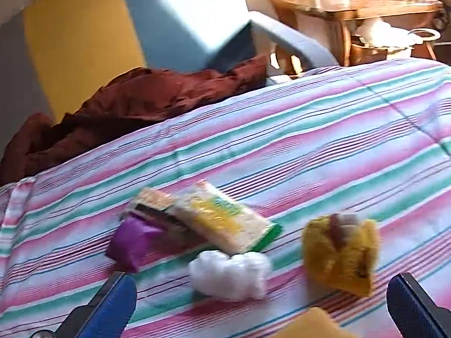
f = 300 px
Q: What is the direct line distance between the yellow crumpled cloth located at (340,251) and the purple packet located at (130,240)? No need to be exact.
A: 21 cm
